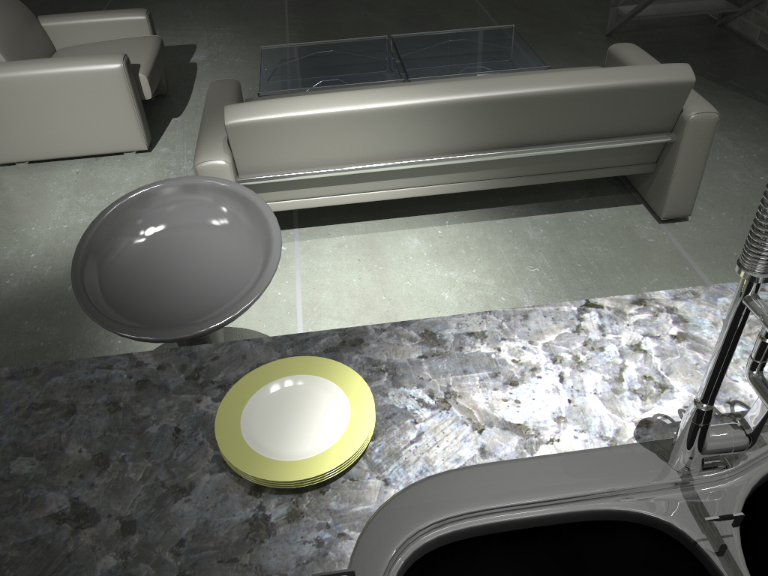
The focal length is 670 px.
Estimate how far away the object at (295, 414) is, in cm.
90.8
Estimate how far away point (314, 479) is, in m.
0.903
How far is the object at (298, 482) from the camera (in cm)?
91.4
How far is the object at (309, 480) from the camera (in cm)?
91.7
